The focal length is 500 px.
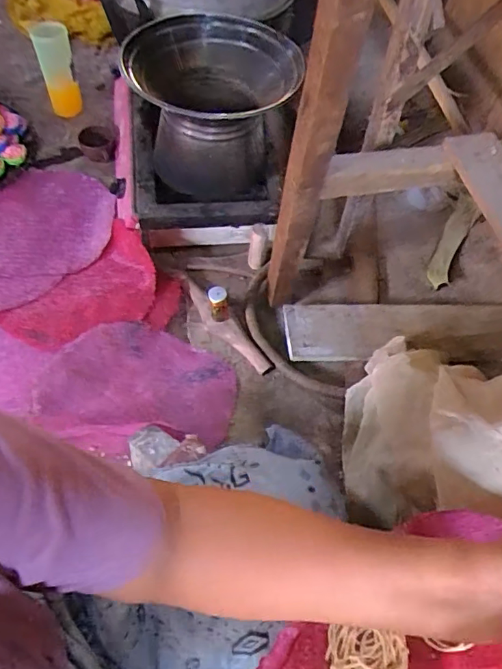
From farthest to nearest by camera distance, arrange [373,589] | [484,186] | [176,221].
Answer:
[176,221]
[484,186]
[373,589]

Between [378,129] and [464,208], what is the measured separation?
0.54 meters

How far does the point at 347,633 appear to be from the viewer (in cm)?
39.2

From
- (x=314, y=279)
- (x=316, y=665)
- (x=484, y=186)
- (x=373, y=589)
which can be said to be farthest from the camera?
(x=314, y=279)

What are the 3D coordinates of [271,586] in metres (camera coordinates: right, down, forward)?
(0.014, 0.173, 0.340)

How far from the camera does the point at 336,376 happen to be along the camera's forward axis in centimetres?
98.1

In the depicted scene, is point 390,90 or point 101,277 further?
point 101,277

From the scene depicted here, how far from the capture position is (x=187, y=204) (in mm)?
1007

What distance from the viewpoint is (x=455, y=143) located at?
811 mm

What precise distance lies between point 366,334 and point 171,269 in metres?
0.43

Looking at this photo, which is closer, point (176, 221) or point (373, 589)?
point (373, 589)

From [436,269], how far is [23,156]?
100.2 cm

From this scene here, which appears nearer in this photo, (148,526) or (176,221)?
(148,526)

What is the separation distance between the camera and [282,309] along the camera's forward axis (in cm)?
101.8

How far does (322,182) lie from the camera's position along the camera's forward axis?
75.7cm

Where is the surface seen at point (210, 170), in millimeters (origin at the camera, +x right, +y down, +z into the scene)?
(-88, -361, 1093)

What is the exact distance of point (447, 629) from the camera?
1.011ft

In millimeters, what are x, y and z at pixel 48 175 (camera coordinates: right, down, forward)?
(-479, -377, 1176)

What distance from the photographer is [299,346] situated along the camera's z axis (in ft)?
3.15

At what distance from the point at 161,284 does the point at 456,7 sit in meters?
0.69

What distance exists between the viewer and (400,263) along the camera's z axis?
120.5 cm

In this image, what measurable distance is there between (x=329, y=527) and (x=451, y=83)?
1.04 m

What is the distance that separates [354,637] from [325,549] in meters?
0.11
